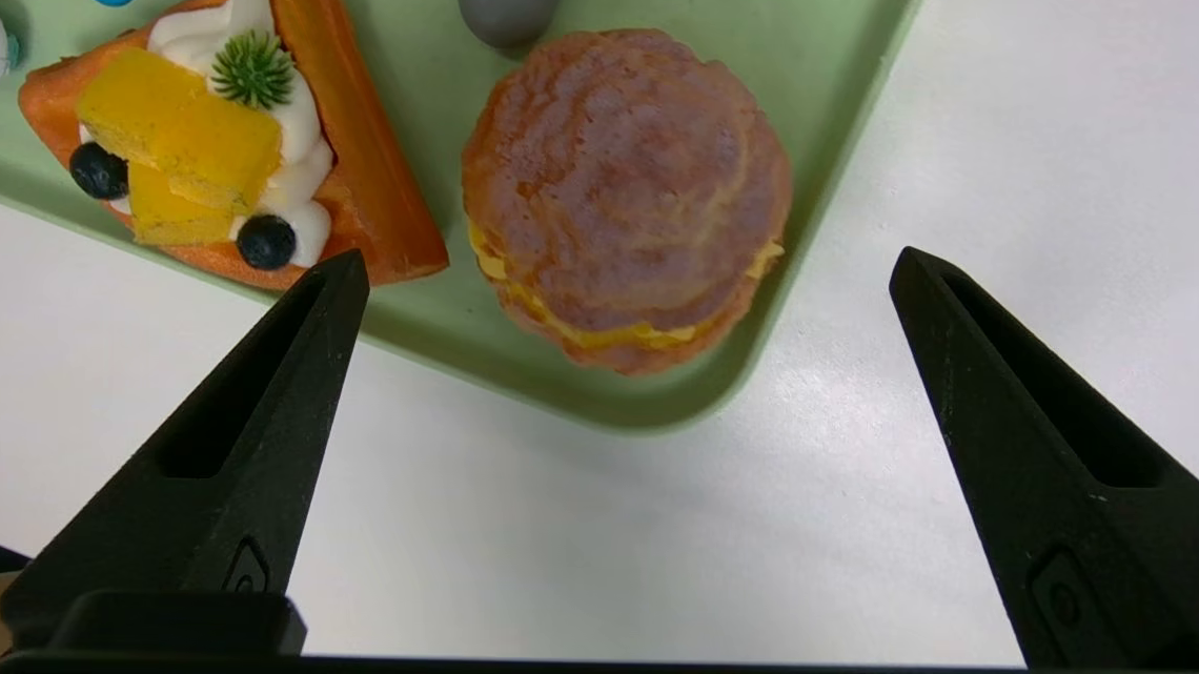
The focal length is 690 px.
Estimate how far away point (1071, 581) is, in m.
0.078
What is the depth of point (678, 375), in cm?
19.2
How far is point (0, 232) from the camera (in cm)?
21.0
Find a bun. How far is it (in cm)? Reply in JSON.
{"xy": [625, 196], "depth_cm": 12.8}
